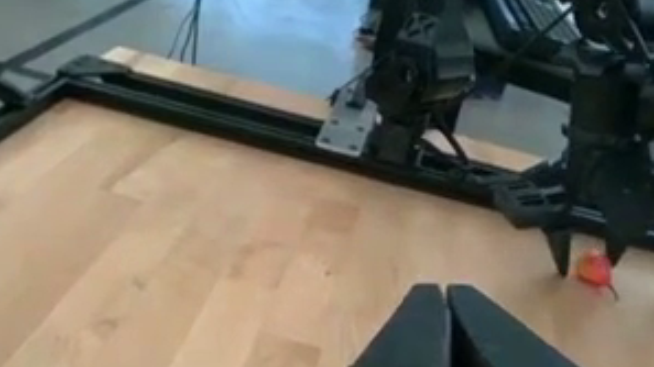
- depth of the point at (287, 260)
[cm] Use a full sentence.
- In camera coordinates, the point at (287, 260) has a depth of 61.1 cm.
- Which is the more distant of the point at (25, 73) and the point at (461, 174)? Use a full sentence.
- Looking at the point at (25, 73) and the point at (461, 174), the one further back is the point at (25, 73).
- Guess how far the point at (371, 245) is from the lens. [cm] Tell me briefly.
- The point at (371, 245) sits 65.6 cm from the camera.
